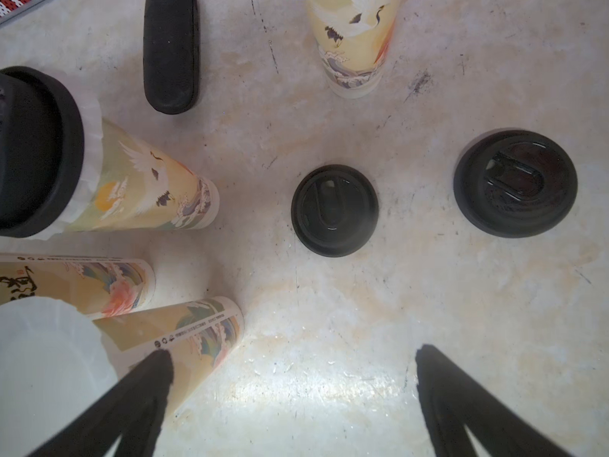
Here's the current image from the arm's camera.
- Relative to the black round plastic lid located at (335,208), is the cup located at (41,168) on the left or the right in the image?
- Left.
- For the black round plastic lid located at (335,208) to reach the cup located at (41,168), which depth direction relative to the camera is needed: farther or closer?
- Closer.
